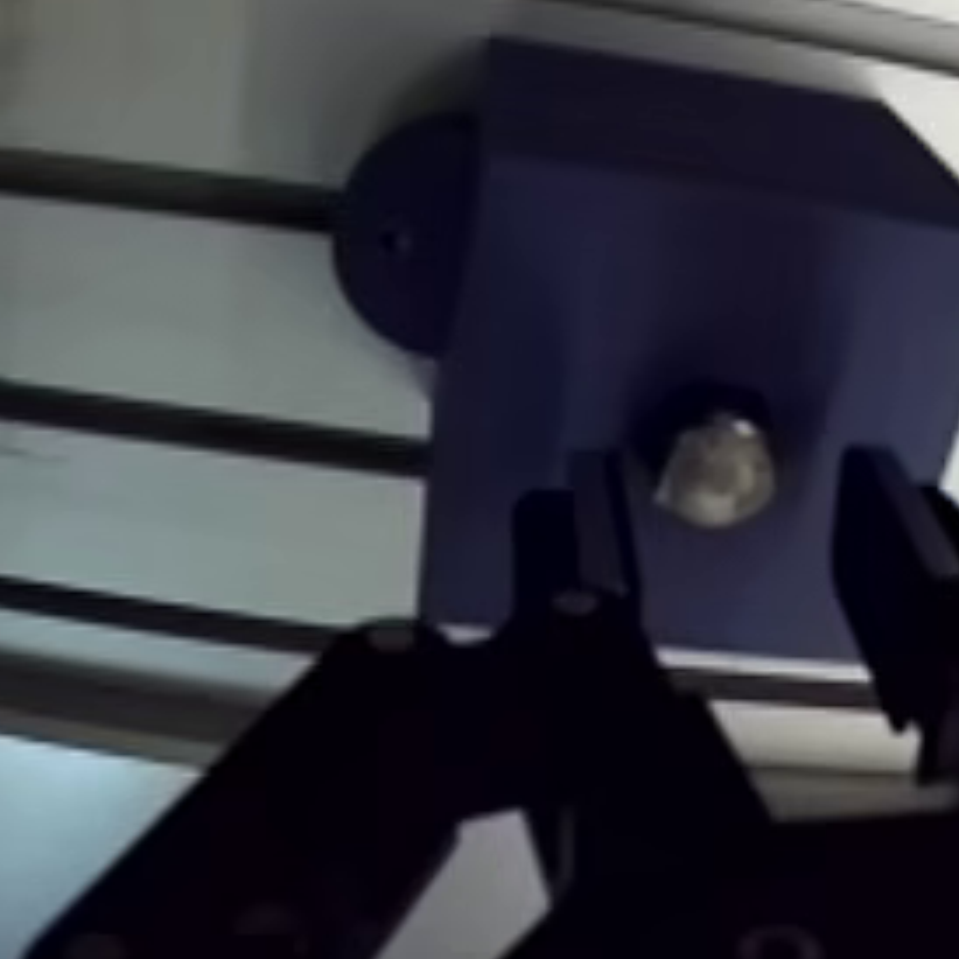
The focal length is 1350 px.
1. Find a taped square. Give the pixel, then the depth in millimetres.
Taped square not found.
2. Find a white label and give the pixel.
Not found.
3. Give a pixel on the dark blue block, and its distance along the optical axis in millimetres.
719,264, 178 millimetres
